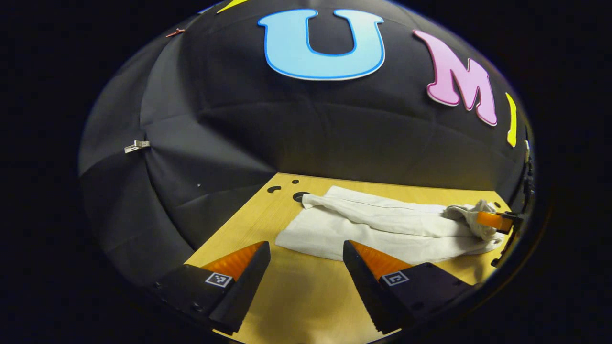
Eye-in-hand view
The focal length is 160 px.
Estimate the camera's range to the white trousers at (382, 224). About 10.3in
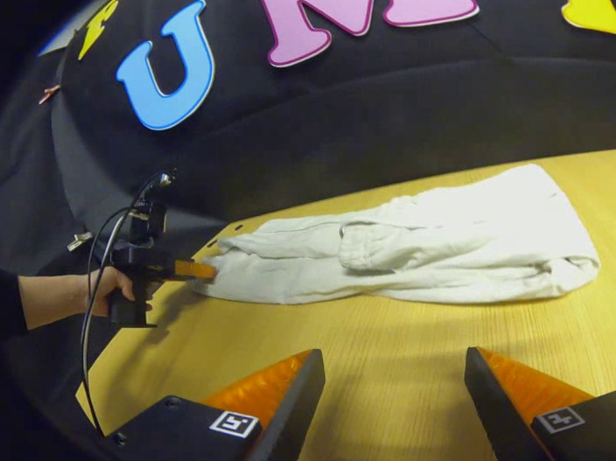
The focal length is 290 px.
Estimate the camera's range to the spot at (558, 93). About 10.5in
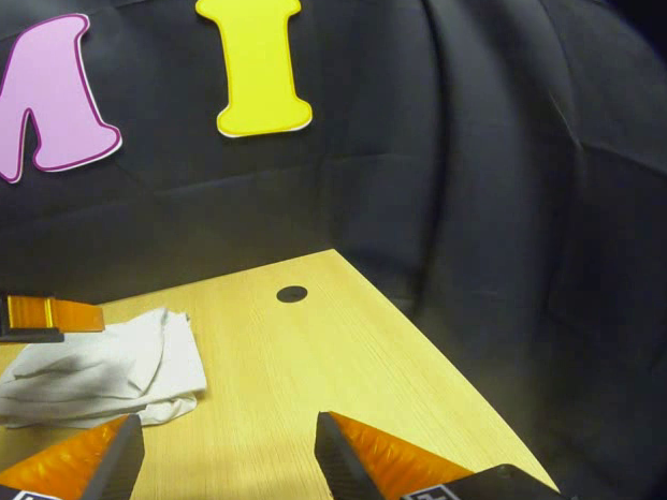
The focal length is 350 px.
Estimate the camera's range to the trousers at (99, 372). About 13.4in
